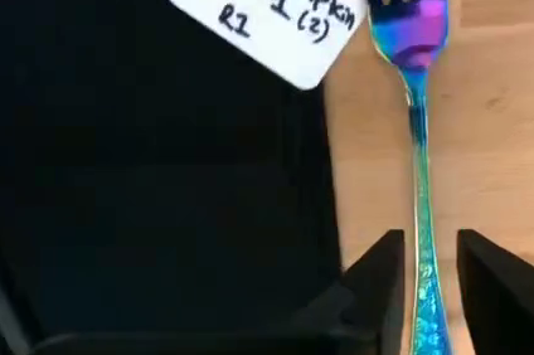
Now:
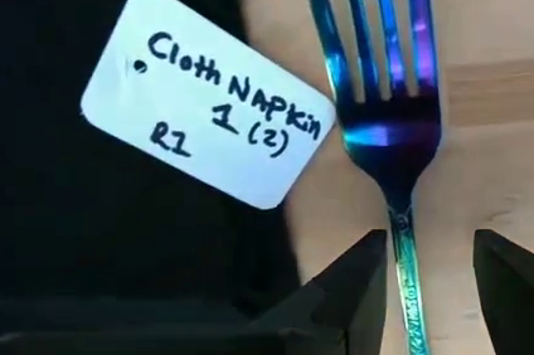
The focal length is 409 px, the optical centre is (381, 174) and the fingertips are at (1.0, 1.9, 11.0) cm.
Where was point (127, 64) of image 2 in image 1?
out of view
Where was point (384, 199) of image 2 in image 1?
[403, 85]
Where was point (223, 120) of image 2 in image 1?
[279, 6]
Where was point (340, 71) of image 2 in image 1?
out of view
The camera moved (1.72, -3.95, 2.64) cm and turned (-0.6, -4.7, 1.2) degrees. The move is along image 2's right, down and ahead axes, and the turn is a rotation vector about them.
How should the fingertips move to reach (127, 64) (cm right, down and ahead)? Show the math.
Same point in image 1: out of view, so can't triangulate
Depth by eye ≈ 9.5 cm
Right of the camera = (x − centre x) × depth / focal length = (127 − 381) × 9.5 / 409 = -5.9 cm
Down from the camera = (y − centre y) × depth / focal length = (64 − 174) × 9.5 / 409 = -2.6 cm
Offset = (right, down, depth) − fingertips = (-5.9, -2.6, 9.5) − (1.0, 1.9, 11.0) = (-6.9, -4.5, -1.5) cm
Between the fingers? no
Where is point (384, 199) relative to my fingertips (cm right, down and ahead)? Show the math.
Same point in image 1: (403, 85)
Lens distortion: small
Without the rotation = (403, 85) rotated by (0.6, 4.7, -1.2) degrees = (435, 79)
Parallax in y = 79 − 199 = -120 px
Pixels from centre = 79 − 174 = -95 px
Depth = (focal length × move down − pixels from centre × move ahead) / parallax = (409 × (-3.95) − (-95) × 2.64) / (-120) = (-1615.55 − (-250.8)) / (-120) = -1364.75 / (-120) = 11.4 cm
Right of the camera = (x − centre x) × depth / focal length = (384 − 381) × 11.4 / 409 = 0.1 cm
Down from the camera = (y − centre y) × depth / focal length = (199 − 174) × 11.4 / 409 = 0.7 cm
Offset = (right, down, depth) − fingertips = (0.1, 0.7, 11.4) − (1.0, 1.9, 11.0) = (-0.9, -1.2, 0.4) cm
Between the fingers? maybe
